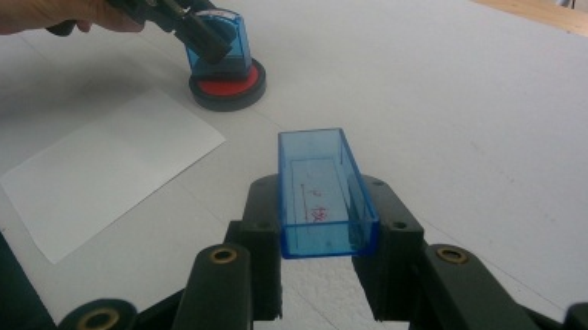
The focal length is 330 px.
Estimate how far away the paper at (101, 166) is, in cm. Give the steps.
Physical span ≈ 14.5 cm
Edges: (24, 223), (183, 107)
Span in the image = √((183 − 24)² + (223 − 107)²) = 197 px
Distance = focal length × physical span / span in the image = 330 × 14.5 / 197 = 24.3 cm
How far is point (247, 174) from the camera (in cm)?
24.7
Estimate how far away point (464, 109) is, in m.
0.278
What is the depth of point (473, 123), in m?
0.268
